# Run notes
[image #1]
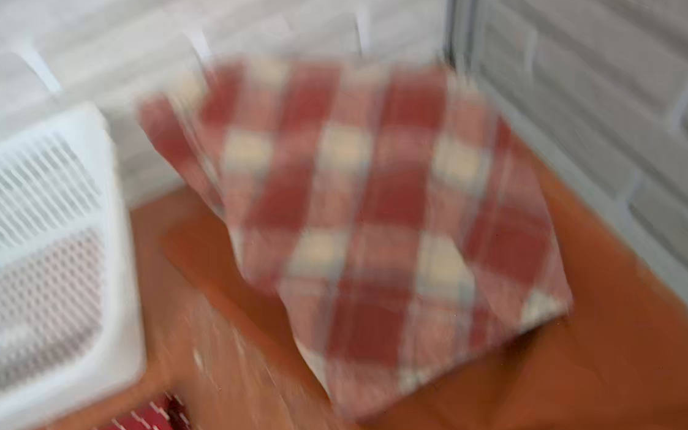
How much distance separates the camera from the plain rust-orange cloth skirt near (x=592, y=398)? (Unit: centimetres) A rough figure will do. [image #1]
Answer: Approximately 27 cm.
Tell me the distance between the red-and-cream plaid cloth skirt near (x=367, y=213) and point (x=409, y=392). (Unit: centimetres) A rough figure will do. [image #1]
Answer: Approximately 13 cm.
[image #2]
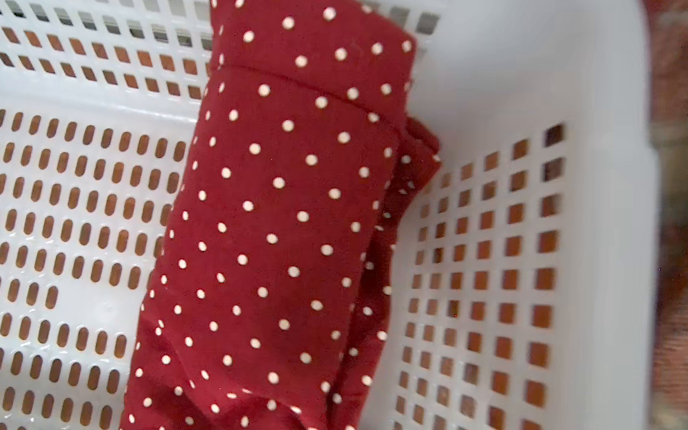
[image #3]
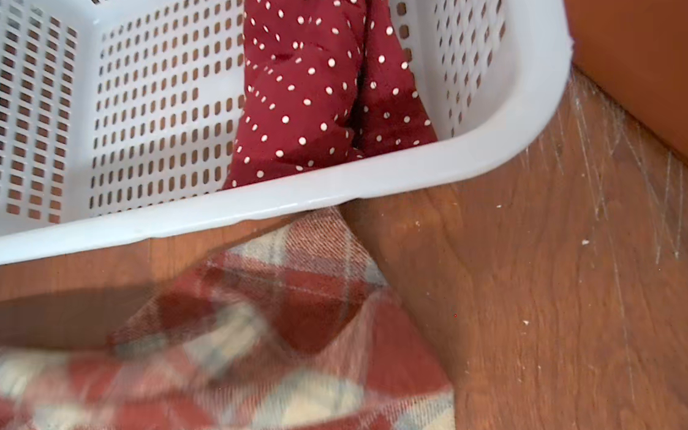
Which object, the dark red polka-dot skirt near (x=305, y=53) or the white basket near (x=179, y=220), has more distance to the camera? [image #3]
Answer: The dark red polka-dot skirt.
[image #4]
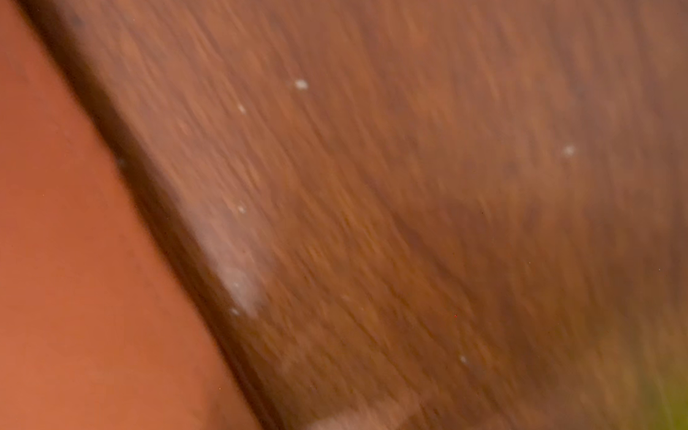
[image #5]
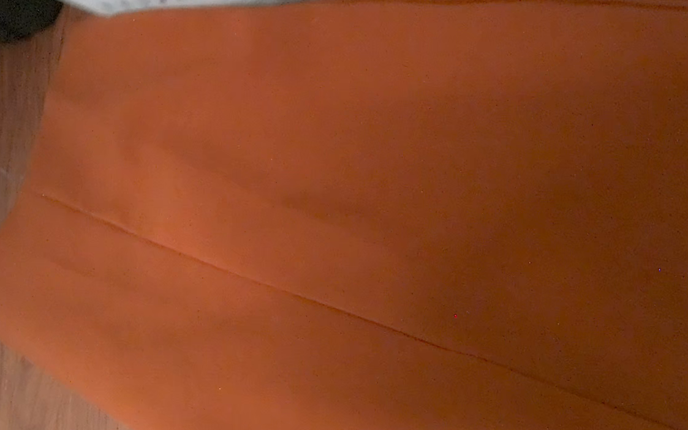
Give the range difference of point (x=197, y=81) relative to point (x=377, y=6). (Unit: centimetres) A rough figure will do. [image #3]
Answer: Approximately 7 cm.
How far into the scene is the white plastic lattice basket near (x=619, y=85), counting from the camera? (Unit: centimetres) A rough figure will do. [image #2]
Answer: Approximately 12 cm.
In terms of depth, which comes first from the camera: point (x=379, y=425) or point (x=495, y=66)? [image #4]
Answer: Point (x=495, y=66).
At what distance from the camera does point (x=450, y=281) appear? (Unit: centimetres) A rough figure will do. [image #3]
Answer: Approximately 23 cm.
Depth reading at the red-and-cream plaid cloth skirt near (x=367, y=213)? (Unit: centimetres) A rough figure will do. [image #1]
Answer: Approximately 33 cm.
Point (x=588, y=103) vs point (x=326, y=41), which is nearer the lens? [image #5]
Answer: Point (x=588, y=103).
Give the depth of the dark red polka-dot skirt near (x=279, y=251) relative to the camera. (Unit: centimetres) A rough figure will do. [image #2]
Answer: Approximately 15 cm.
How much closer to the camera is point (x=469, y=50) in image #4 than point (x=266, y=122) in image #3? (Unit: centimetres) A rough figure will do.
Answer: 16 cm.
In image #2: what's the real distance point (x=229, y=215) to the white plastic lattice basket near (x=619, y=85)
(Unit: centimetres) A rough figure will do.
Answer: Approximately 12 cm.
